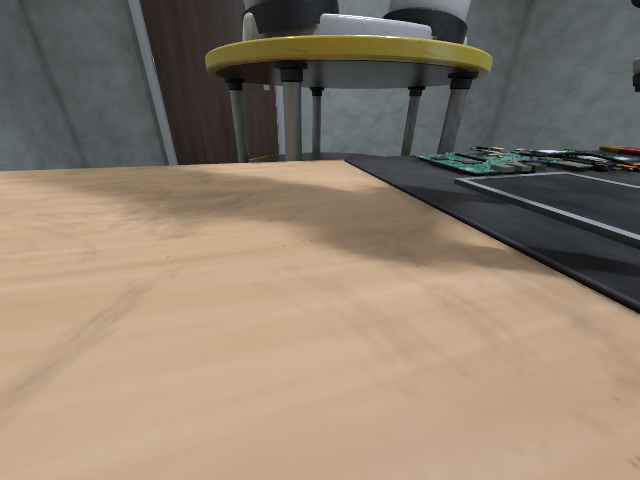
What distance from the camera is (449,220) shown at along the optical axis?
166 mm

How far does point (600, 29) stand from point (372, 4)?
1.660 meters

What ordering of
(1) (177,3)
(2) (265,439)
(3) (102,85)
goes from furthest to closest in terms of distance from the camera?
(3) (102,85), (1) (177,3), (2) (265,439)

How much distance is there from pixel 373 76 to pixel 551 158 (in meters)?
0.338

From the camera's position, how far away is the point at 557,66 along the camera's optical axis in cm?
211.4

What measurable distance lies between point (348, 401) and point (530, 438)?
40 mm

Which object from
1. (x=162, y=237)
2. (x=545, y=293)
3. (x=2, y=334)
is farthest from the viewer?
(x=162, y=237)

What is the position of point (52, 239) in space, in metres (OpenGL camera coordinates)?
(-0.141, 0.000, -0.134)

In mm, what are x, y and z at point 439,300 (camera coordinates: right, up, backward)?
(45, -23, -96)

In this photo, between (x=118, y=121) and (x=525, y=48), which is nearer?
(x=118, y=121)

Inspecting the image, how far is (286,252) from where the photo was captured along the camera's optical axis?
0.413 ft

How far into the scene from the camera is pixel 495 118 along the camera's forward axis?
267.3 centimetres

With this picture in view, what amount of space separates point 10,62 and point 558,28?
377.4cm

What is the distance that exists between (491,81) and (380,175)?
311.1 cm

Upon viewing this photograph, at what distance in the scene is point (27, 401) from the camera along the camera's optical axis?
61 millimetres

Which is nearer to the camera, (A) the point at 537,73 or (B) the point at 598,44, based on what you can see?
(B) the point at 598,44

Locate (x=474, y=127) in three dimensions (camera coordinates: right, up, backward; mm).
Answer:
(1613, 1174, -2653)

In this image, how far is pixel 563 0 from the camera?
2.029m

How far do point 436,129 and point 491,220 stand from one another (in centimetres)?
283.2

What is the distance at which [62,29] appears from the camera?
156.9cm

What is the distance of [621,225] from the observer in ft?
0.478

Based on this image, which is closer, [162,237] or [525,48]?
[162,237]

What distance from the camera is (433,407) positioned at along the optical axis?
61mm
